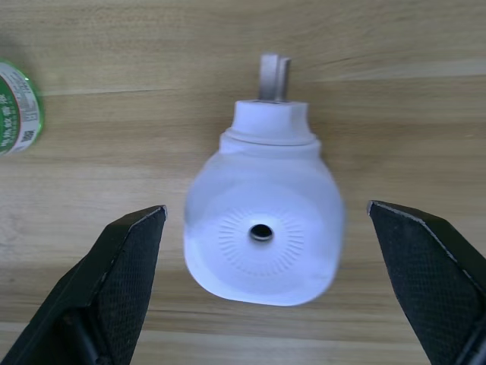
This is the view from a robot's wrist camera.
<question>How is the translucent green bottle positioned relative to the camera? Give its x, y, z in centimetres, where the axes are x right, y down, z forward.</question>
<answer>-9.6, -3.2, 12.5</answer>
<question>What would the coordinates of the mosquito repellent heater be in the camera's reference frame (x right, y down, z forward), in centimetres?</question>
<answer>0.7, 0.8, 9.3</answer>
